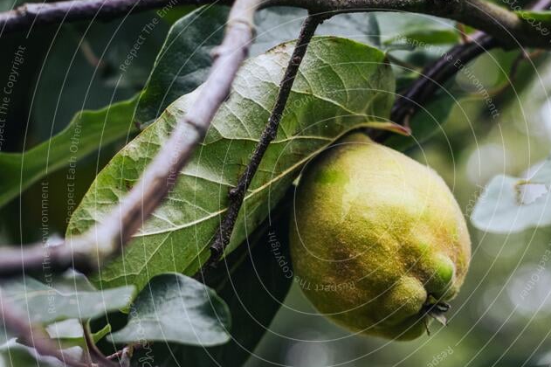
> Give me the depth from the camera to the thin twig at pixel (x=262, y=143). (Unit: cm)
38.5 cm or so.
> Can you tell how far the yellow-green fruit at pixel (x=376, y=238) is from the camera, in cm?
The depth is 37.7 cm.
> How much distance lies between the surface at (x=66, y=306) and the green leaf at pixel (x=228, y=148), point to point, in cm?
I'd say 7.9 cm.
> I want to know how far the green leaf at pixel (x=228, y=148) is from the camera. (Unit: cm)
About 38.3 cm.
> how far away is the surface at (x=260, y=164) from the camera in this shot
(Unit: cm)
Estimated at 39.0 cm.
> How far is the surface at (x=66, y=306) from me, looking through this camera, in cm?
Roughly 36.3 cm from the viewpoint.
